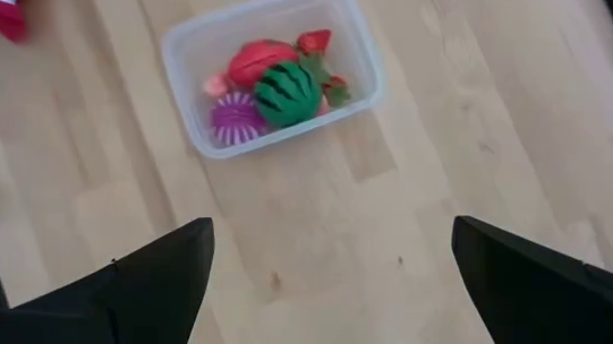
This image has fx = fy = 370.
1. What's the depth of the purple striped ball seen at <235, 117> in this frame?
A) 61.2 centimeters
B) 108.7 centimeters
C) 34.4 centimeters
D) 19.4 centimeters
C
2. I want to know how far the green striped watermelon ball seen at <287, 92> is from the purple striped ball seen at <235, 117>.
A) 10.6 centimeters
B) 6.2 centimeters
B
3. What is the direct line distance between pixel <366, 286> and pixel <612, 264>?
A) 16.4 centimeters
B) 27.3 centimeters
B
